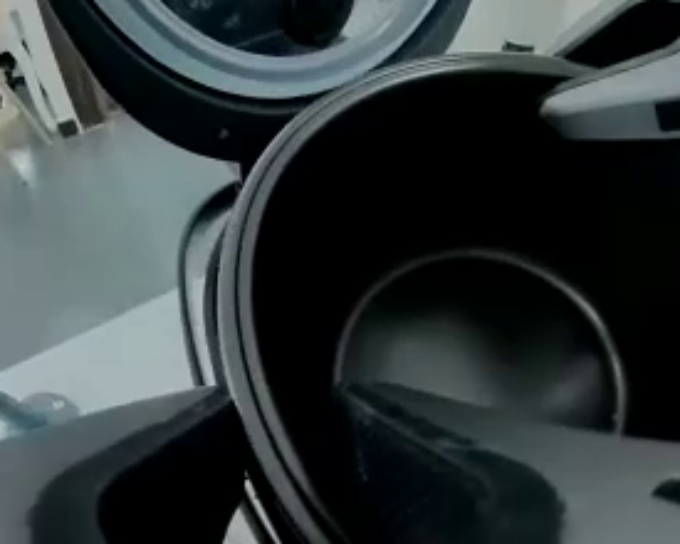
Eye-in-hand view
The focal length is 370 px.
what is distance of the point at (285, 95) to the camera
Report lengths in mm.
The depth is 175 mm.

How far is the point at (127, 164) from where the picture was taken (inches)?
Somewhere near 59.8 in.

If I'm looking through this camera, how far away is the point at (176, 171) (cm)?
148.9 cm from the camera.

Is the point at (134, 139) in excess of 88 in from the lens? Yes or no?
No.

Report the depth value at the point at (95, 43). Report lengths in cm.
9.6 cm or so.

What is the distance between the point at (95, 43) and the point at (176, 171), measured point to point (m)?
Roughly 1.568 m.

